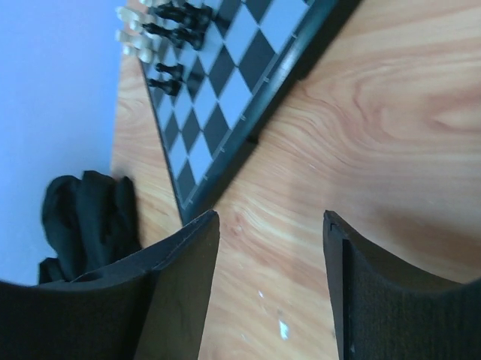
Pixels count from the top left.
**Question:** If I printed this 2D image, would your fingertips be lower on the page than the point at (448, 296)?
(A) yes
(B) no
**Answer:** B

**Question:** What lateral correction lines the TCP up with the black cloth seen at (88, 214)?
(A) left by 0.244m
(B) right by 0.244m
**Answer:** A

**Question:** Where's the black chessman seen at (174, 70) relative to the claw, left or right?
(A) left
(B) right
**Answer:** A

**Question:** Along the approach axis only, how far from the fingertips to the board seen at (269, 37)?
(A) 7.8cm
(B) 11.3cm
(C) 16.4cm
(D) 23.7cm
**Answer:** B

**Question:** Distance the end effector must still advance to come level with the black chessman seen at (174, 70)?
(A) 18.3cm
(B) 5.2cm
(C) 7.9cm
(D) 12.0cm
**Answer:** A

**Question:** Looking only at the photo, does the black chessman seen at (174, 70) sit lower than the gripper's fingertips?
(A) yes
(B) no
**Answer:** B

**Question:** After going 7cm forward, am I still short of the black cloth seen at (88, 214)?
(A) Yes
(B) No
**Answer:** A

